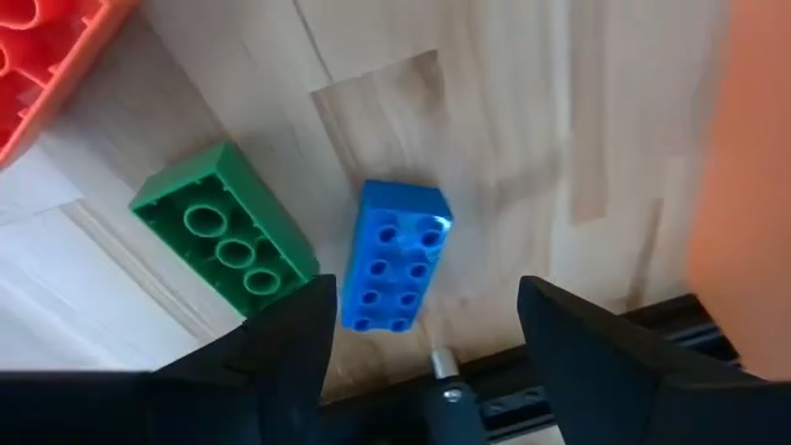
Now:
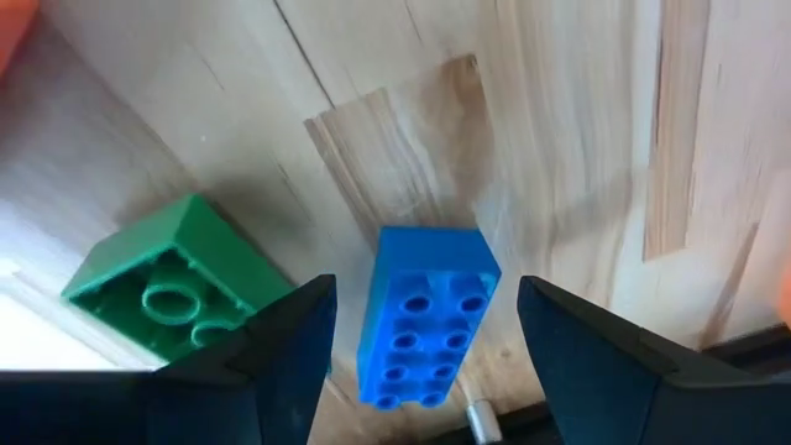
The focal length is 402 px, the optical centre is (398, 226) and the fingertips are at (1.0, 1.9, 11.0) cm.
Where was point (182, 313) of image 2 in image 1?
[213, 230]
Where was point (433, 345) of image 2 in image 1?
[400, 276]
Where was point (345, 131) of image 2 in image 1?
[340, 103]
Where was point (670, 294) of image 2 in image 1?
[596, 259]
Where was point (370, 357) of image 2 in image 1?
[351, 285]
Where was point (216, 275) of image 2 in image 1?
[241, 200]
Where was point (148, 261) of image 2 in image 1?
[195, 182]
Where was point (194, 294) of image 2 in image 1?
[223, 216]
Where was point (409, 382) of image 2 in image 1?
[381, 308]
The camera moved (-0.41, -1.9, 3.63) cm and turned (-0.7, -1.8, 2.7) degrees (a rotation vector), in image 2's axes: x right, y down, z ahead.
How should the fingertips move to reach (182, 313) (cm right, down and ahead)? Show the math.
Same point in image 1: (213, 230)
Lens distortion: small
Corrected for the turn = (213, 230) rotated by (0.7, 1.8, -2.7) degrees = (228, 233)
Parallax in y = 233 - 313 = -80 px
Pixels from centre = 233 - 226 = 7 px
Depth = (focal length * move down - pixels from centre * move ahead) / parallax = (402 * (-1.9) - 7 * 3.63) / (-80) = (-763.8 - 25.41) / (-80) = -789.21 / (-80) = 9.9 cm
Right of the camera = (x - centre x) * depth / focal length = (182 - 398) * 9.9 / 402 = -5.3 cm
Down from the camera = (y - centre y) * depth / focal length = (313 - 226) * 9.9 / 402 = 2.1 cm
Offset = (right, down, depth) - fingertips = (-5.3, 2.1, 9.9) - (1.0, 1.9, 11.0) = (-6.3, 0.2, -1.1) cm
Is that point where the fingertips would close? no
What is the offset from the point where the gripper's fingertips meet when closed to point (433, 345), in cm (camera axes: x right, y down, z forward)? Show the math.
Same point in image 1: (400, 276)
Lens distortion: small
Corrected for the turn = (400, 276) rotated by (0.7, 1.8, -2.7) degrees = (415, 271)
Parallax in y = 271 - 345 = -74 px
Pixels from centre = 271 - 226 = 45 px
Depth = (focal length * move down - pixels from centre * move ahead) / parallax = (402 * (-1.9) - 45 * 3.63) / (-74) = (-763.8 - 163.35) / (-74) = -927.15 / (-74) = 12.5 cm
Right of the camera = (x - centre x) * depth / focal length = (433 - 398) * 12.5 / 402 = 1.1 cm
Down from the camera = (y - centre y) * depth / focal length = (345 - 226) * 12.5 / 402 = 3.7 cm
Offset = (right, down, depth) - fingertips = (1.1, 3.7, 12.5) - (1.0, 1.9, 11.0) = (0.1, 1.8, 1.5) cm
Is that point where the fingertips would close? no
